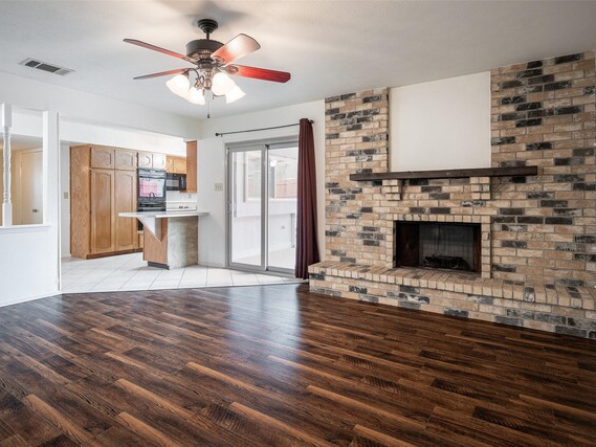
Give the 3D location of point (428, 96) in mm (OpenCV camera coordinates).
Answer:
(1512, -1468, 4402)

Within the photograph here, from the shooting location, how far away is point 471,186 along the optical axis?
3.93 m

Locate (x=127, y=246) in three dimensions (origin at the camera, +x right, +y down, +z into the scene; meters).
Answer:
(-3.60, 0.48, 7.82)

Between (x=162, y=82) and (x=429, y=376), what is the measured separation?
159 inches

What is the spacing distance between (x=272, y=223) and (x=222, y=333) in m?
2.95

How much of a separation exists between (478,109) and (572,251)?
1.69 meters

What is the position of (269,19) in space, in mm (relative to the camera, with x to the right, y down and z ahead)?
(-216, -1545, 2843)

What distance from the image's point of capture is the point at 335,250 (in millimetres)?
5031

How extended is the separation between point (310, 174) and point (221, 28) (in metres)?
2.47

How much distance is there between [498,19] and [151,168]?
712 cm

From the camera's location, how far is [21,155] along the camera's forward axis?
774 cm

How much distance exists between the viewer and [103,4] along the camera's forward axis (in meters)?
2.62

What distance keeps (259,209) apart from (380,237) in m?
2.19

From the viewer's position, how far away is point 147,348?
2.84m

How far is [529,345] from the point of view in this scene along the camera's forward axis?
116 inches

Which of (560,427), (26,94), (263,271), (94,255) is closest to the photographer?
(560,427)

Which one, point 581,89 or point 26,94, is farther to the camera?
point 26,94

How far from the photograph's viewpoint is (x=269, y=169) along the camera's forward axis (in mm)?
5846

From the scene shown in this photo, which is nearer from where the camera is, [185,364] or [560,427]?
[560,427]

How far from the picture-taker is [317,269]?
15.3ft

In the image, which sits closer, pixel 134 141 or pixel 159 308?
pixel 159 308

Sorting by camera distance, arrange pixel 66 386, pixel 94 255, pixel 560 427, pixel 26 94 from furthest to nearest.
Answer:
pixel 94 255, pixel 26 94, pixel 66 386, pixel 560 427

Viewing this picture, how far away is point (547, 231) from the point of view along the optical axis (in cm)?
371
